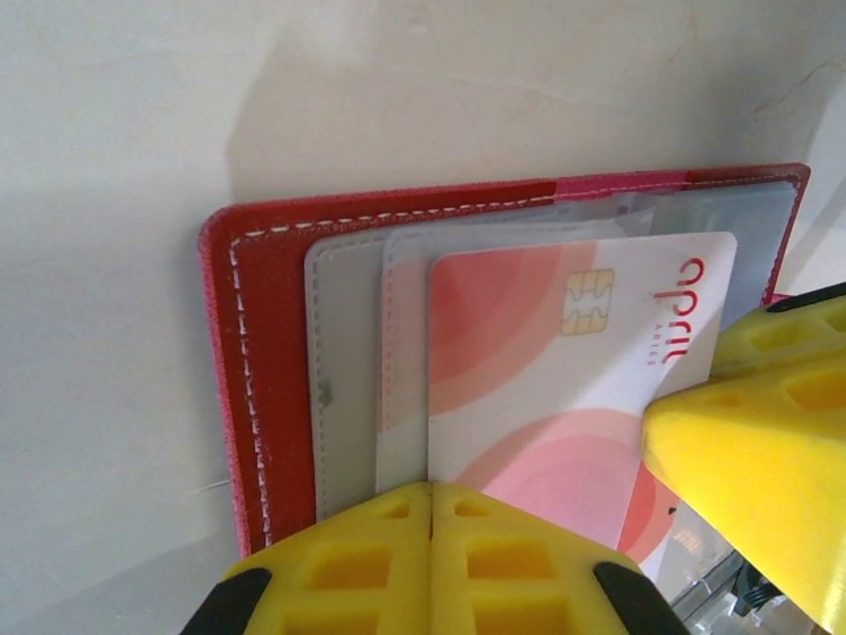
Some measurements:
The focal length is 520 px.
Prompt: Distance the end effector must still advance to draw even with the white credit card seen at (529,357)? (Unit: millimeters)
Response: 8 millimeters

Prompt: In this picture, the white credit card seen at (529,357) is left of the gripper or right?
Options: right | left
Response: right

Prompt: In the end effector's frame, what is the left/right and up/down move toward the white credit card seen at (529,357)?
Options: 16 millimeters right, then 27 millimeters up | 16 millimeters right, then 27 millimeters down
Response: 16 millimeters right, then 27 millimeters up

